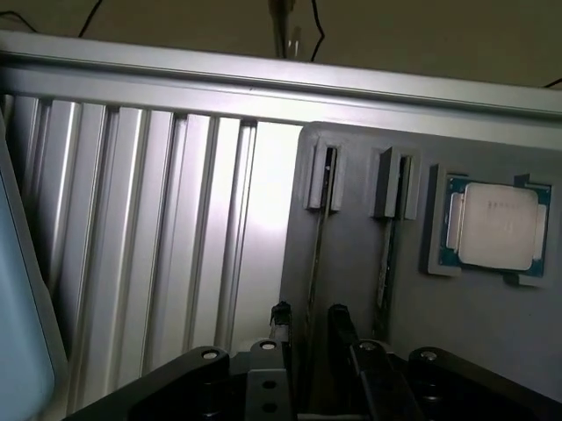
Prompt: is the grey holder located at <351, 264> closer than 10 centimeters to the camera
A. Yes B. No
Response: B

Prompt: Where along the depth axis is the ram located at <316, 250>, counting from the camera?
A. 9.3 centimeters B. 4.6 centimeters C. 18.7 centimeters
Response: C

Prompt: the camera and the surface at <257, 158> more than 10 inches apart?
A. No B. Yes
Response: A

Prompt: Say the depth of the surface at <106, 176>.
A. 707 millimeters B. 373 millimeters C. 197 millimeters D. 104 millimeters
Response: C

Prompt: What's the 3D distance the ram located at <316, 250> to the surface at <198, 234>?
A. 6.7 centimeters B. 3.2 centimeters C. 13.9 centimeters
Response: A

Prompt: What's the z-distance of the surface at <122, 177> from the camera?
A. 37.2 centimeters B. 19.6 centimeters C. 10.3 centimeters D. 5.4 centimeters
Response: B

